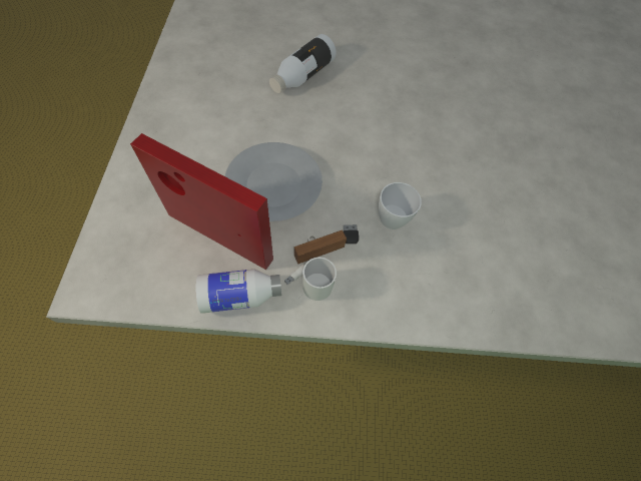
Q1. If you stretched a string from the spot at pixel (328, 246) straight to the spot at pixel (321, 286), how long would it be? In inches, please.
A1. 2.4

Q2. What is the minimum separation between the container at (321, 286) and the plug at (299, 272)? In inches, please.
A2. 0.2

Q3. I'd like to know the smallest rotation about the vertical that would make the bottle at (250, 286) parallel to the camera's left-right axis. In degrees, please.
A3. 8

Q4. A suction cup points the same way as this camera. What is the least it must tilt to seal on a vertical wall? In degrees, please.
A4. 62

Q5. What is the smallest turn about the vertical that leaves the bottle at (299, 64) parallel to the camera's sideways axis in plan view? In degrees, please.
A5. 51

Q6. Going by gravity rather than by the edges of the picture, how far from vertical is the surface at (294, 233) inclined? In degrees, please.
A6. 90

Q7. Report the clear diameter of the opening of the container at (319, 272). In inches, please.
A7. 1.7

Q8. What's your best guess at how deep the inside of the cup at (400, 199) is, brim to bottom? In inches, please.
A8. 1.9

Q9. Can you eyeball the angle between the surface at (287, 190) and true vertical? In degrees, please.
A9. 90

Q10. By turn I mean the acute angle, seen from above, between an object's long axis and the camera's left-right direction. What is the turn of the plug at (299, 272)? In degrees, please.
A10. 44

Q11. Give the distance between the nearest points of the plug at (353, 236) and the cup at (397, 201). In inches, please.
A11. 1.5

